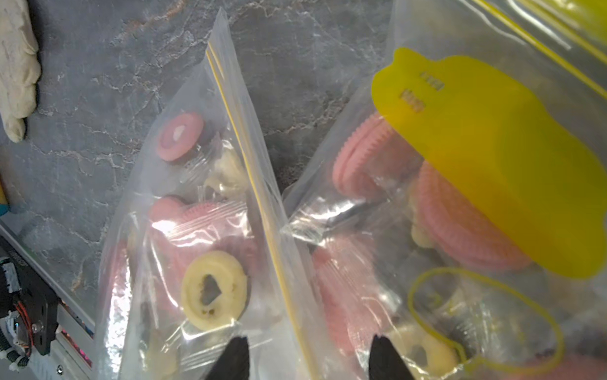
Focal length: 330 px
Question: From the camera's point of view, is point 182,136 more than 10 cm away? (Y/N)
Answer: Y.

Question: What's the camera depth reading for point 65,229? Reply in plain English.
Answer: 34.0 cm from the camera.

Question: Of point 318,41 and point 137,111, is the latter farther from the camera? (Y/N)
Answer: Y.

